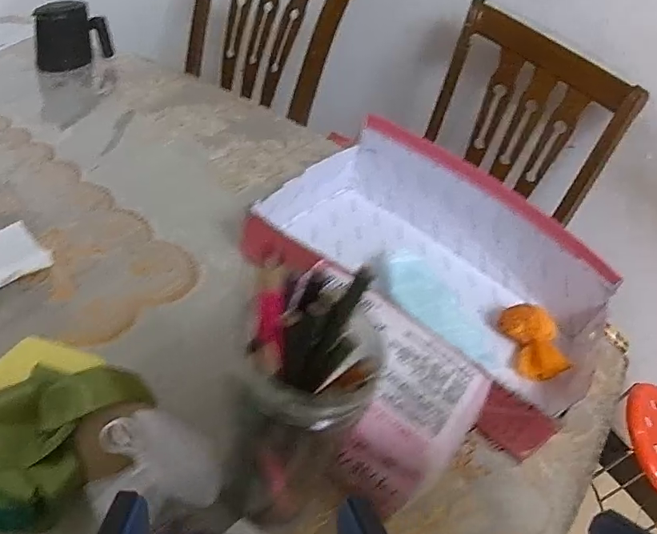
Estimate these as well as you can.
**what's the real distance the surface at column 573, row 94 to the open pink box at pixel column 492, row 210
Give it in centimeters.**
66.5

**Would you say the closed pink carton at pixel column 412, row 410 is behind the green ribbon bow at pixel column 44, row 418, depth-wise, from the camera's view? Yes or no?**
Yes.

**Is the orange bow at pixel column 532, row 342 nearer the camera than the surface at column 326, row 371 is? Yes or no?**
No.

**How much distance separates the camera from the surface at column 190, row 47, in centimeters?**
112.1

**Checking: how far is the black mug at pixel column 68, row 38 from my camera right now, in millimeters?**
613

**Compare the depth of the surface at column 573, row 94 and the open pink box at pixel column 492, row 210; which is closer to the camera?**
open pink box at pixel column 492, row 210

